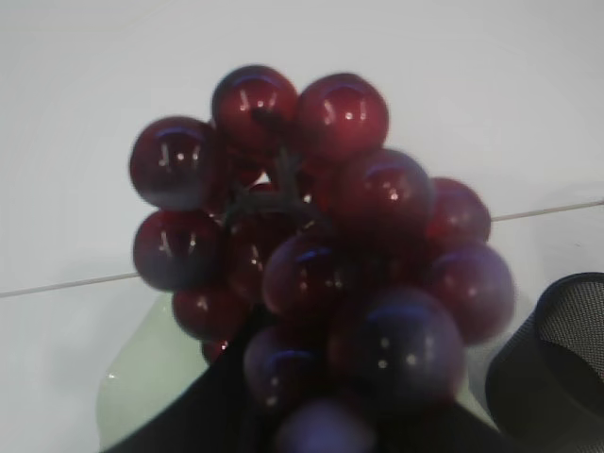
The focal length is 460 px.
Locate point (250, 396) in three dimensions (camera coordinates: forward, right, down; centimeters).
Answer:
(7.6, -0.8, 3.0)

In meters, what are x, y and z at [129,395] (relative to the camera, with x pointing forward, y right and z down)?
(0.282, -0.104, 0.111)

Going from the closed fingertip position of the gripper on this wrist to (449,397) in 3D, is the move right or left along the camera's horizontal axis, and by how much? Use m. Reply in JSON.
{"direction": "right", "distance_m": 0.020}

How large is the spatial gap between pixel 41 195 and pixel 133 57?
218 mm

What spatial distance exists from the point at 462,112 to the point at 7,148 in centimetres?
47.5

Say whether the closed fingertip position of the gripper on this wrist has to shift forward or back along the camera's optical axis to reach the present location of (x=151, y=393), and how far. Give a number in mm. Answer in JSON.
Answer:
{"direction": "forward", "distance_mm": 170}

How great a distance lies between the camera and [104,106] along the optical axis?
0.519 meters

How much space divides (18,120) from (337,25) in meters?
0.388

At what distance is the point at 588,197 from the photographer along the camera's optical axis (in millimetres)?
419

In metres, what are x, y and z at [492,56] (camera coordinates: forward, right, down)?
(0.543, 0.220, -0.179)

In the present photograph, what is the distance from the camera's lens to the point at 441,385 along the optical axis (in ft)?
0.225

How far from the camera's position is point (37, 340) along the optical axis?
358 mm

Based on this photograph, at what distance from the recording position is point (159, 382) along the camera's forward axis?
0.296m

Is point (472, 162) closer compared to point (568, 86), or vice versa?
point (472, 162)

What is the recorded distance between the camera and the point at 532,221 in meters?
0.405

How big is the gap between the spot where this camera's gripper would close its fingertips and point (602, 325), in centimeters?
24.0

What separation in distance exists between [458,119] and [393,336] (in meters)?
0.454

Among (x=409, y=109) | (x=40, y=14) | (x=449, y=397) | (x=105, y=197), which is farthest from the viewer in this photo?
(x=40, y=14)

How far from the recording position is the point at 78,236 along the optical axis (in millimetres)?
415

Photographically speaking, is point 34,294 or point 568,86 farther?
point 568,86

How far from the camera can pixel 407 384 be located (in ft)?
0.222

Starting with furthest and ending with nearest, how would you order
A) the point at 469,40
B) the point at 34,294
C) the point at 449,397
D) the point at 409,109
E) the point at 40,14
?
the point at 40,14, the point at 469,40, the point at 409,109, the point at 34,294, the point at 449,397

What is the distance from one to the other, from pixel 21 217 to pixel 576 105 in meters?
0.560

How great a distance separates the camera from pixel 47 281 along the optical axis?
389mm

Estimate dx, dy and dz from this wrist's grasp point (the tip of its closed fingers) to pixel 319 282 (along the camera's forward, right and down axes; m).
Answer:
(-0.035, 0.001, -0.019)

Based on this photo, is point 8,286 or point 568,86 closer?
point 8,286

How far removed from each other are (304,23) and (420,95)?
7.64 inches
